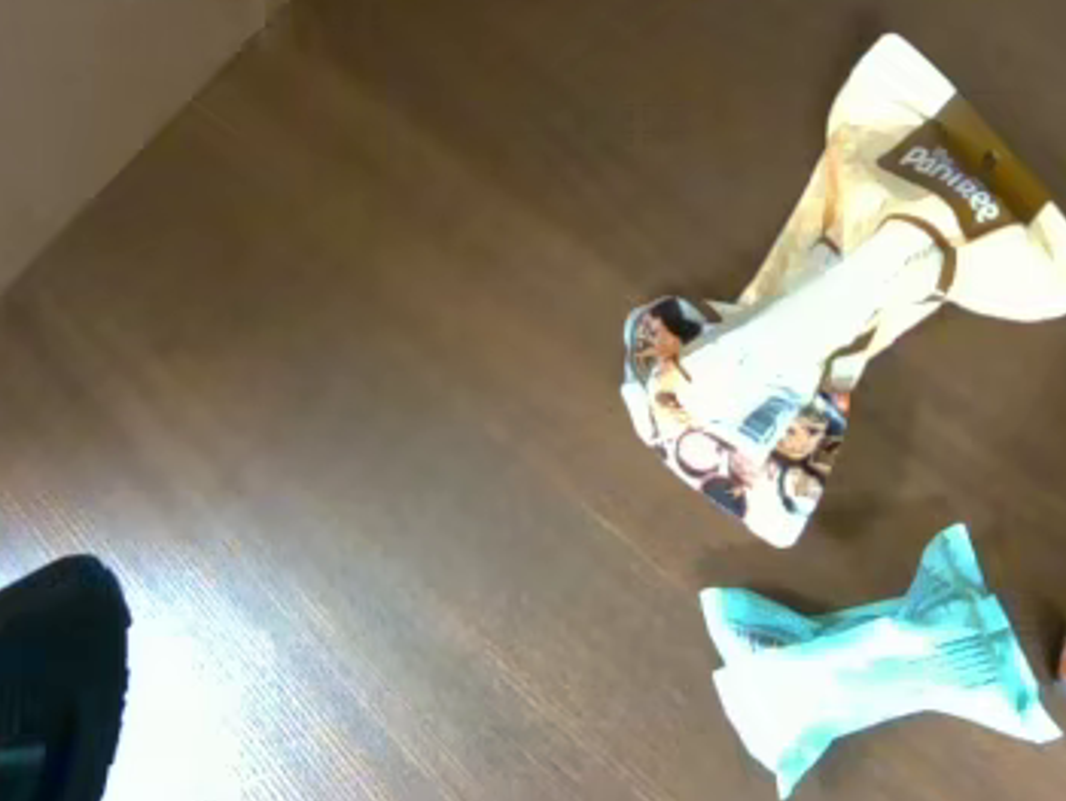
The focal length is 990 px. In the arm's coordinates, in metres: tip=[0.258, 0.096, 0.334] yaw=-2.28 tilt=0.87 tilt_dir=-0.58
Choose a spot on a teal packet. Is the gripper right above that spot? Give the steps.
Teal packet: at (823, 674)
Spot straight below the gripper: (802, 669)
Gap right in the picture ≈ 0.008 m
Gap up in the picture ≈ -0.001 m
Picture right, in the arm's axes = (cos(yaw), sin(yaw)) = (cos(-2.28), sin(-2.28)) = (-0.651, -0.759)
Picture up, in the arm's axes = (-sin(yaw), cos(yaw)) = (0.759, -0.651)
Move = gap right × picture right + gap up × picture up = 0.008 × (-0.651, -0.759) + (-0.001) × (0.759, -0.651) = (-0.006, -0.005) m
Goal = tip + move = (0.258, 0.096) + (-0.006, -0.005) = (0.252, 0.091) m
Length of the move = √((-0.006)² + (-0.005)²) = 0.008 m
Lined up (within 0.02 m)? 0.008 < 0.02, so yes
